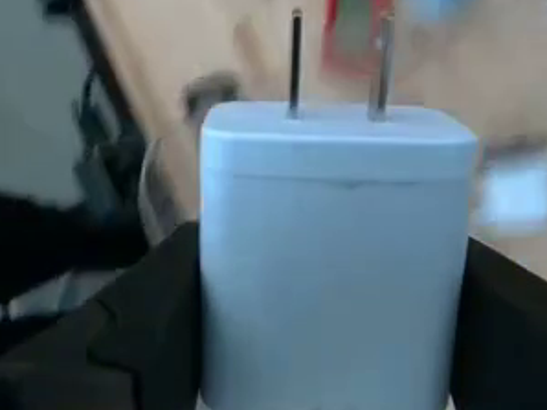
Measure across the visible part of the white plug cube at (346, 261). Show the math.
Physical size ≈ 3.3 cm
Edges: (200, 261), (465, 261)
Size in pixels = 465 - 200 = 265 px
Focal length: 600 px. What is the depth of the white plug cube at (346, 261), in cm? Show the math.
Distance from the camera = focal length × physical size / size in pixels = 600 × 3.3 / 265 = 7.5 cm
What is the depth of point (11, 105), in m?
1.338
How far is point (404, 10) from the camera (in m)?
0.317
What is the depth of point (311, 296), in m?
0.073
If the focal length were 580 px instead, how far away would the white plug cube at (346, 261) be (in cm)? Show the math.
Distance from the camera = focal length × physical size / size in pixels = 580 × 3.3 / 265 = 7.2 cm
